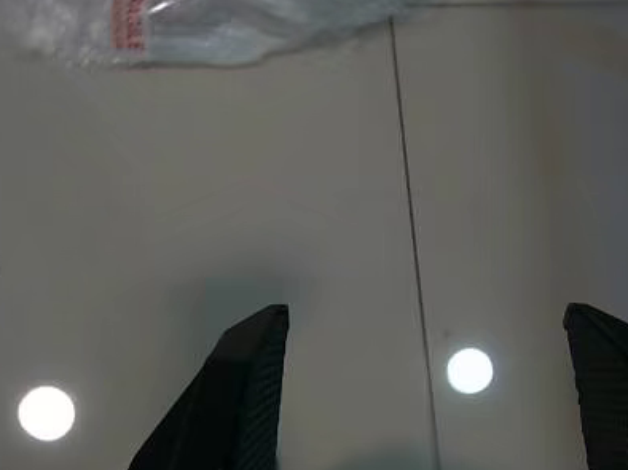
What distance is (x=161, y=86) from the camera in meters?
0.72

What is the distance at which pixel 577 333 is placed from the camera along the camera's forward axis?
0.352ft

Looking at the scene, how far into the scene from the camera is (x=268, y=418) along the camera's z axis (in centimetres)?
9.6

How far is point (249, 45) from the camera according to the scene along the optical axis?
0.72 metres

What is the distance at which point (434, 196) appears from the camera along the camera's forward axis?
2.365 feet

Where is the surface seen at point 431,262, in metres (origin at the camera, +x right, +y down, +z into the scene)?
(0.129, 0.029, 0.704)

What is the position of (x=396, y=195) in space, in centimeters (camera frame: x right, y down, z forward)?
(9.2, -4.5, 71.8)

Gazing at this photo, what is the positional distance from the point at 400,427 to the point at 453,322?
0.12 meters

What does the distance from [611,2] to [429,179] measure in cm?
35.0

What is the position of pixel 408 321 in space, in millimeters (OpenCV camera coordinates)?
(102, 92, 688)

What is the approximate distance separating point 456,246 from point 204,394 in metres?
0.65

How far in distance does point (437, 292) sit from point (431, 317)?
2.9cm

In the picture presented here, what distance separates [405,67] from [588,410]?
685 mm

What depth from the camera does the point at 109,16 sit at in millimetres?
697

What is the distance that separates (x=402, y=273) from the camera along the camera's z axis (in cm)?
69.9

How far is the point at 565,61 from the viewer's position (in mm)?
782

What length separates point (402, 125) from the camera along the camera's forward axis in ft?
2.41

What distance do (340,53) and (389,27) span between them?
0.218 feet
